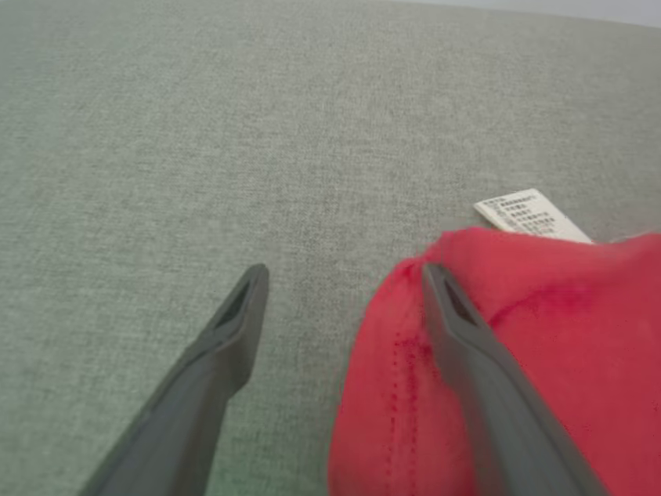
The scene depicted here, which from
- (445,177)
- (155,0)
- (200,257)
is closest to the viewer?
(200,257)

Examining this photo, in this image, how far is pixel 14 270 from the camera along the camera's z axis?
0.404ft

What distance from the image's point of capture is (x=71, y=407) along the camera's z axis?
99 millimetres

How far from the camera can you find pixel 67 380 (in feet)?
0.34

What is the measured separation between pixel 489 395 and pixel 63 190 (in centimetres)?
15.7

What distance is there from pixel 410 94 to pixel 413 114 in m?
0.02

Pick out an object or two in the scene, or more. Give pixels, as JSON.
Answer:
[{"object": "red cloth", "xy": [623, 358]}]

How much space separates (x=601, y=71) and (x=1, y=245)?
0.29m

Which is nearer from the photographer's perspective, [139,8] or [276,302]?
[276,302]

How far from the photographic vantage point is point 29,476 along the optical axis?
9.0cm

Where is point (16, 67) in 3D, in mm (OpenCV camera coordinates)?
(-168, -97, 204)

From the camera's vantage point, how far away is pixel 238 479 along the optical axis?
8.9 cm

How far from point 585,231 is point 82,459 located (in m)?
0.17

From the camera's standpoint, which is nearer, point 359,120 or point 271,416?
point 271,416

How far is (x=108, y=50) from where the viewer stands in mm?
210

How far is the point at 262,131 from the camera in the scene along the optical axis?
0.535 feet

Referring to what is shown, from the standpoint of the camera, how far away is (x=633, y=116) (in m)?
0.18

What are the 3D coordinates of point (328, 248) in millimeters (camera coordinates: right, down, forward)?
(-1, 0, 127)
